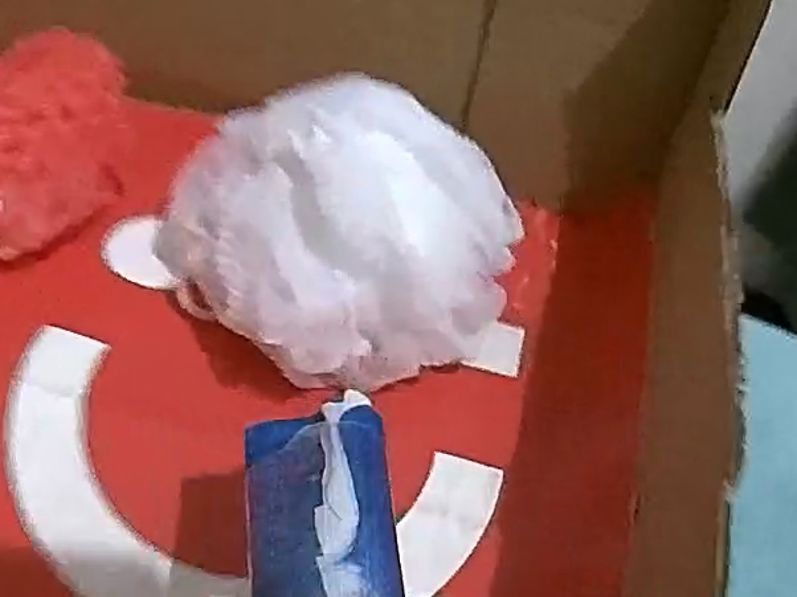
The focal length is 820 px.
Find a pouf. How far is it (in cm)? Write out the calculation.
Pixel: (342, 234)
Edge pixels: (263, 353), (432, 112)
Span in the image = sqrt((432 - 263)^2 + (353 - 112)^2) = 294 px
Actual span: about 7.5 cm
Depth = focal length * actual span / span in the image = 820 * 7.5 / 294 = 20.9 cm
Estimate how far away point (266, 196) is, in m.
0.20
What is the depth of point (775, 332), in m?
0.27
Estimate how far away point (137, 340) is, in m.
0.23
